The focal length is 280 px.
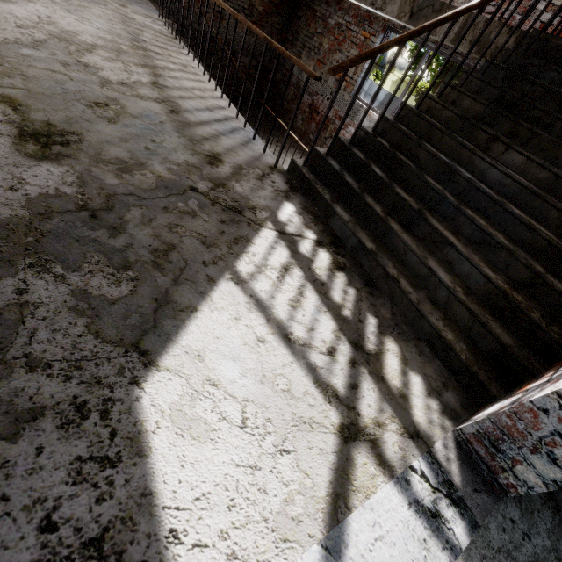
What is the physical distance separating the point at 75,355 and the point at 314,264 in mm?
1383

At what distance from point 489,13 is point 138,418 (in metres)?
7.02

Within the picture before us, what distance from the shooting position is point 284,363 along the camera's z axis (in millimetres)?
1319

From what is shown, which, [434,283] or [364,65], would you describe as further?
[364,65]

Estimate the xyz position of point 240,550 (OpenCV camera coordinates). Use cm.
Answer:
(-12, 80, 84)

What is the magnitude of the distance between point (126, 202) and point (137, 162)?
0.49 metres

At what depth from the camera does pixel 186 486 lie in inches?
35.1

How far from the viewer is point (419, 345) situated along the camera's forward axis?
1.76 m

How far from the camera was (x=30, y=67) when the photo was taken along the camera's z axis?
2299 mm

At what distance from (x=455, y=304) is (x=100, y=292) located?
199cm

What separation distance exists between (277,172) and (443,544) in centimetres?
267

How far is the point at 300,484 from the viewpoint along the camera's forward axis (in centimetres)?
101

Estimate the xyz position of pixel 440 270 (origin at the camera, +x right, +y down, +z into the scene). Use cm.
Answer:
(108, -7, 191)

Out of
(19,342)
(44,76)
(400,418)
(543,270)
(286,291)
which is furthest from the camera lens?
(44,76)

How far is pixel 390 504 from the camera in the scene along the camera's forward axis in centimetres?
108

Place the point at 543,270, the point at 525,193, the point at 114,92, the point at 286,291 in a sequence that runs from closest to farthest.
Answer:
the point at 286,291
the point at 543,270
the point at 525,193
the point at 114,92

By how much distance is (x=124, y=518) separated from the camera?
79 centimetres

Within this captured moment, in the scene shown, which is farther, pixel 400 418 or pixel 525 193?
pixel 525 193

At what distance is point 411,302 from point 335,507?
1.25 m

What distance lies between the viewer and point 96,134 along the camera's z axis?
2000mm

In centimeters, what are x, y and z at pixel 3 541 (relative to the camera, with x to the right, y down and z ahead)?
(-69, 64, 69)

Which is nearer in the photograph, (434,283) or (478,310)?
(478,310)

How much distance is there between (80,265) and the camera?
1.27 meters
